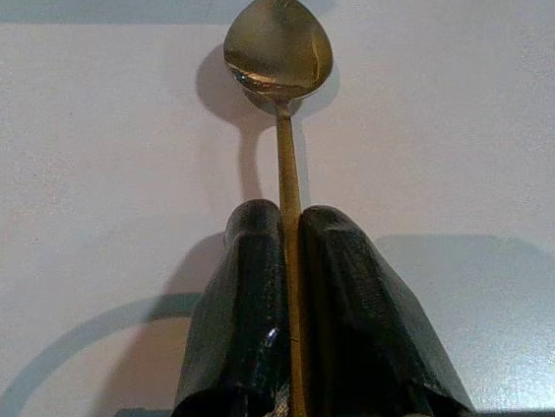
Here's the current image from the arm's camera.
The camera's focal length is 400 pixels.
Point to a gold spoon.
<281, 54>

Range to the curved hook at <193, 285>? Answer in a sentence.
I don't see the curved hook anywhere in the frame.

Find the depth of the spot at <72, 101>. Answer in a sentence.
That's 14.2 cm.

